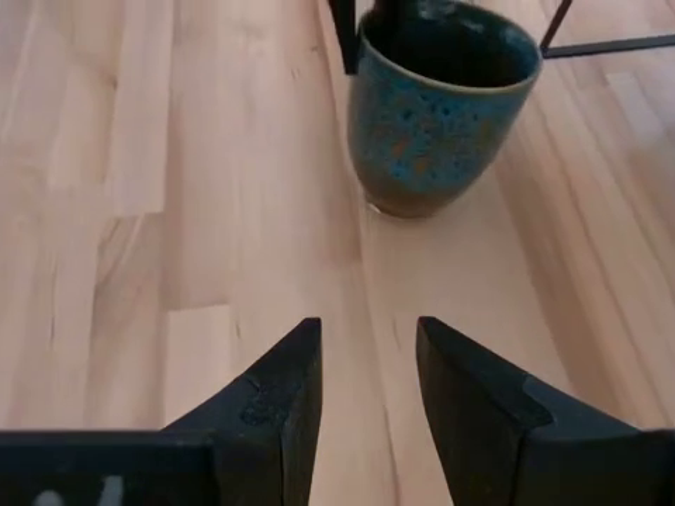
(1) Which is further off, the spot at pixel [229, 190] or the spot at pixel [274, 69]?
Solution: the spot at pixel [274, 69]
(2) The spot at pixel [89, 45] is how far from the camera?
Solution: ~41.5 cm
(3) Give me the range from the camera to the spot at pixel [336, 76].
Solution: ~39.2 cm
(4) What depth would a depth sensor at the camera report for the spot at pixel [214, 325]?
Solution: ~29.6 cm
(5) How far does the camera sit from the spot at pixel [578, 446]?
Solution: ~4.9 cm
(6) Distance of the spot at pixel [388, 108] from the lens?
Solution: ~24.2 cm
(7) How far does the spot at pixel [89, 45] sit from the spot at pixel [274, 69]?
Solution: ~17.7 cm
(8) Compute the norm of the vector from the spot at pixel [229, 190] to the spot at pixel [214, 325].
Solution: ~10.5 cm
